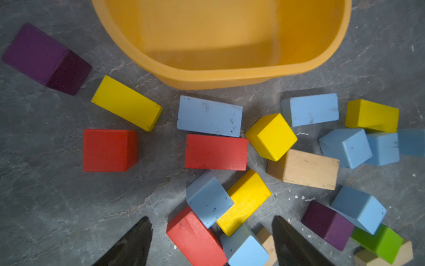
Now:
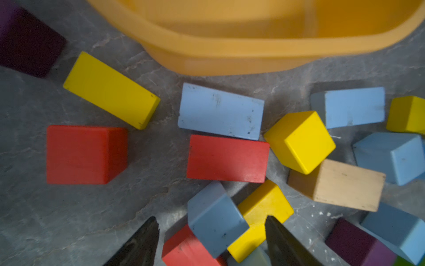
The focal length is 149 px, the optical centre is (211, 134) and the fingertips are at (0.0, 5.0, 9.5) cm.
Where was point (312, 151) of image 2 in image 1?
[279, 144]
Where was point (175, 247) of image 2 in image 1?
[177, 223]
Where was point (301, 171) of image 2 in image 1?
[272, 159]
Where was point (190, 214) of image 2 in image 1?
[187, 197]
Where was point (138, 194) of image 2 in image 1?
[147, 183]
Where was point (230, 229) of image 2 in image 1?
[218, 205]
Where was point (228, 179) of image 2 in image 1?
[217, 168]
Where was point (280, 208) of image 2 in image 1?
[259, 190]
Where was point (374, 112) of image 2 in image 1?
[330, 113]
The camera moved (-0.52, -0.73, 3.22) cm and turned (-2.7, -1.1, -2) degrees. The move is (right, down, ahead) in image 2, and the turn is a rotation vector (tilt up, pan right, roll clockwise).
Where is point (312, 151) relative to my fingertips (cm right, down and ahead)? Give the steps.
Match in image 1: (279, 144)
Lens distortion: small
With the camera's turn undone = (279, 144) rotated by (2.7, 1.1, 2) degrees = (282, 139)
Disparity in x = 282 - 312 = -30 px
Pixels from centre = 282 - 211 = 71 px
Depth = (focal length * move right - pixels from centre * move ahead) / disparity = (149 * (-0.52) - 71 * 3.22) / (-30) = (-77.48 - 228.62) / (-30) = -306.1 / (-30) = 10.2 cm
Right of the camera = (x - centre x) * depth / focal length = (312 - 211) * 10.2 / 149 = 6.9 cm
Down from the camera = (y - centre y) * depth / focal length = (151 - 134) * 10.2 / 149 = 1.2 cm
Offset = (right, down, depth) - fingertips = (6.9, 1.2, 10.2) - (0.0, 5.0, 9.5) = (6.9, -3.8, 0.7) cm
Is that point where the fingertips would close? no
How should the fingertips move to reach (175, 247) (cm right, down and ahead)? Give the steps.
Match in image 1: (177, 223)
Lens distortion: small
With the camera's turn undone = (177, 223) rotated by (2.7, 1.1, 2) degrees = (178, 212)
Disparity in y = 212 - 247 = -35 px
Pixels from centre = 212 - 134 = 78 px
Depth = (focal length * move down - pixels from centre * move ahead) / disparity = (149 * (-0.73) - 78 * 3.22) / (-35) = (-108.77 - 251.16) / (-35) = -359.93 / (-35) = 10.3 cm
Right of the camera ~ -2.5 cm
Down from the camera ~ 7.4 cm
Offset = (right, down, depth) - fingertips = (-2.5, 7.4, 10.3) - (0.0, 5.0, 9.5) = (-2.5, 2.4, 0.8) cm
Is that point where the fingertips would close? no
